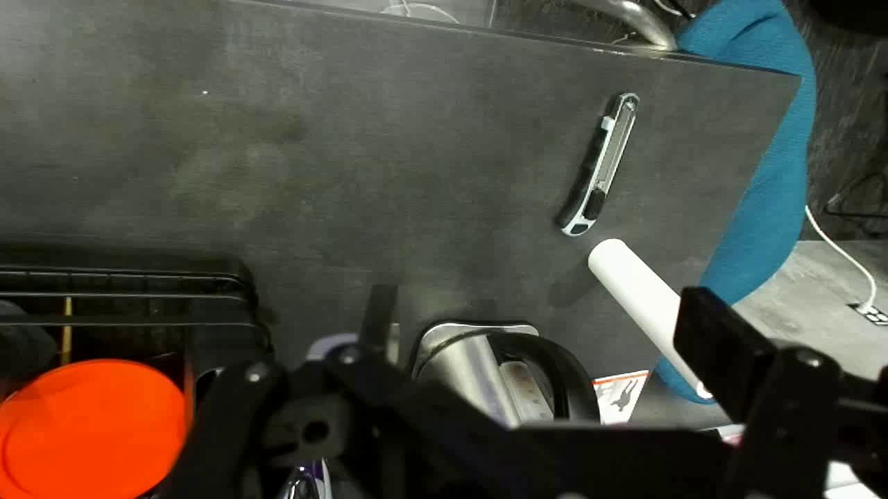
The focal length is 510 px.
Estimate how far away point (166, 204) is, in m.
0.442
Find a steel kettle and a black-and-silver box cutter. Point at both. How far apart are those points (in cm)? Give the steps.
Steel kettle: at (469, 374), depth ≈ 58.5 cm
Black-and-silver box cutter: at (601, 170), depth ≈ 54.4 cm
Gap in the image plane ≈ 26.8 cm
Depth gap = 58.5 - 54.4 = 4.1 cm
Straight-line distance = √(gap in the image plane² + depth gap²) = √(26.8² + 4.1²) = 27.1 cm
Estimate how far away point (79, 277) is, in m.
0.415
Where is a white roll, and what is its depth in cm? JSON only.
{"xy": [642, 297], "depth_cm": 55.9}
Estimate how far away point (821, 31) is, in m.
1.604
